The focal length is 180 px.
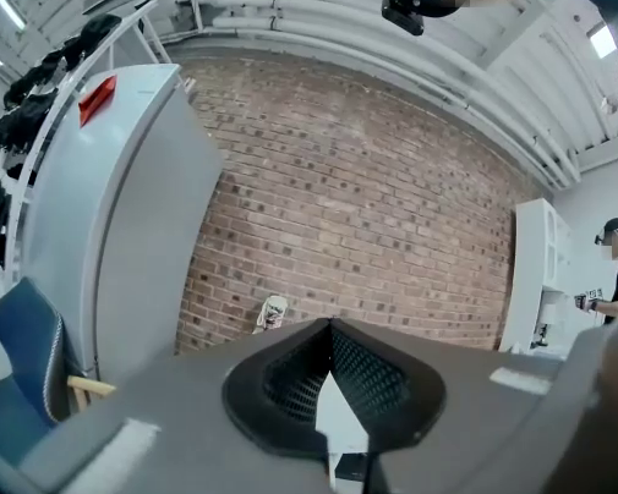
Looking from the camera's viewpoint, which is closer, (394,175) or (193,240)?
(193,240)

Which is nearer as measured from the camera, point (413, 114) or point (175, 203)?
point (175, 203)

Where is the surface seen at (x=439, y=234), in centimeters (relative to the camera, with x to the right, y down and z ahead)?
(76.8, -6.5, 93.9)

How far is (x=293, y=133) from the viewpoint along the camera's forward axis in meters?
0.902

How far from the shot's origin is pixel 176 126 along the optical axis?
0.425 m

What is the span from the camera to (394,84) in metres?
0.973

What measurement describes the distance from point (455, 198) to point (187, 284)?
161.9 centimetres

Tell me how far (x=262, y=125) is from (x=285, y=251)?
0.707m

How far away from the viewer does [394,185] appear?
0.929 metres

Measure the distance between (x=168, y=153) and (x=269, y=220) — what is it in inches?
20.32

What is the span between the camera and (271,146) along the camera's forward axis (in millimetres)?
892

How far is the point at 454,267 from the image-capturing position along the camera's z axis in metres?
0.938

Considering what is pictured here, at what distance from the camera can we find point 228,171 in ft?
2.866

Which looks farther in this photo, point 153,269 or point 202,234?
point 202,234

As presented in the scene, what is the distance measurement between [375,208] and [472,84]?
3.868ft

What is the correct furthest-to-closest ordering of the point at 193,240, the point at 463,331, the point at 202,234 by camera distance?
the point at 463,331 > the point at 202,234 > the point at 193,240

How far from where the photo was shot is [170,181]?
1.644ft

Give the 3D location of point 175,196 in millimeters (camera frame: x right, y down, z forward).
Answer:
(-460, -165, 553)

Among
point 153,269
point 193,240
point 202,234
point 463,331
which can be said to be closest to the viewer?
point 153,269

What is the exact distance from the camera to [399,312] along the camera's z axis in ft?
2.964

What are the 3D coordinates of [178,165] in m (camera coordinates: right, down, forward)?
(-0.432, -0.255, 0.507)

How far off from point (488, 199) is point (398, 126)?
879 millimetres

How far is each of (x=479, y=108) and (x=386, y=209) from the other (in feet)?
4.006
